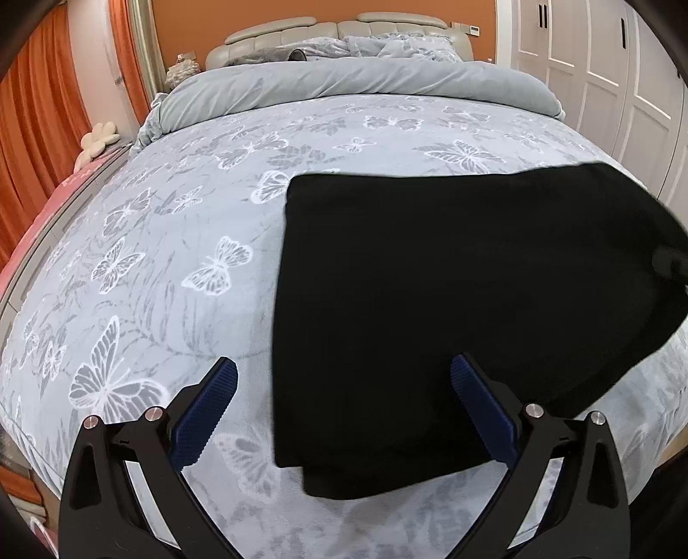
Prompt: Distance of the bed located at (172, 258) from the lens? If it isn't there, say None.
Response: 26.1 centimetres or so.

